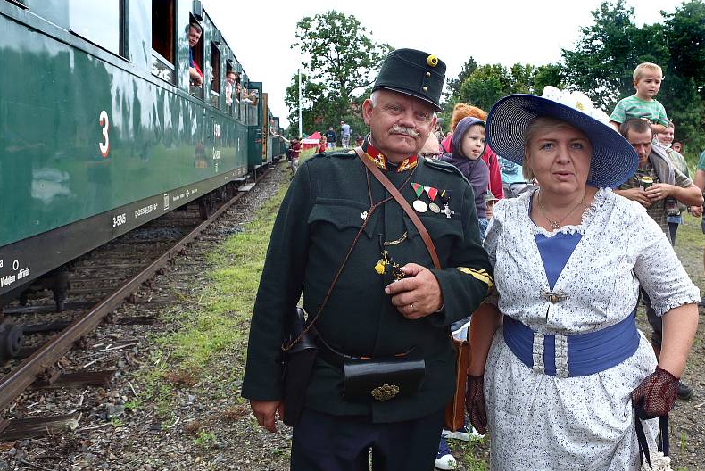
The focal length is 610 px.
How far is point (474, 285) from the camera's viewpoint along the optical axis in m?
1.95

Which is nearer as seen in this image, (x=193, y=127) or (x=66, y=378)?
(x=66, y=378)

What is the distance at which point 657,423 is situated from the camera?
1.98 meters

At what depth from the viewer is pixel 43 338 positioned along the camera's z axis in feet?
15.6

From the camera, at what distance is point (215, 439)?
134 inches

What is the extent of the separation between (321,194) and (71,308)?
424cm

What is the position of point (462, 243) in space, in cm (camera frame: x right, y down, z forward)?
(37, 3, 205)

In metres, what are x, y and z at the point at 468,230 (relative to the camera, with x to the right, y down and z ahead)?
(0.40, -0.02, 2.08)

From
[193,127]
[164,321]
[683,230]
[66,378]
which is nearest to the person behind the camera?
[66,378]

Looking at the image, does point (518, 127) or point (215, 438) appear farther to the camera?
point (215, 438)

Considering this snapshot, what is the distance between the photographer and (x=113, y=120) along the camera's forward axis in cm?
447

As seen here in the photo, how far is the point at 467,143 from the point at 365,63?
2089 inches

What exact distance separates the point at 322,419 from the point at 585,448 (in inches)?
32.3

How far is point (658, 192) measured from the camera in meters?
3.61

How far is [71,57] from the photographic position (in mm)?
3672

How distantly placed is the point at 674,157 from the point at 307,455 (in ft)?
16.7

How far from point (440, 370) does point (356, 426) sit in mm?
333

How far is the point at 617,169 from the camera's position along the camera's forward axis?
206 cm

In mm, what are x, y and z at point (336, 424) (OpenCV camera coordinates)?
(-50, 600, 1927)

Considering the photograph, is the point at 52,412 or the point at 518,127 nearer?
the point at 518,127

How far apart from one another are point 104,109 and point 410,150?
3.07 m

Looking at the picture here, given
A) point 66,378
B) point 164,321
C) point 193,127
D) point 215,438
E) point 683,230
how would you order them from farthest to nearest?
point 683,230 → point 193,127 → point 164,321 → point 66,378 → point 215,438

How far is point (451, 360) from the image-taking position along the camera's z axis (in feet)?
6.80
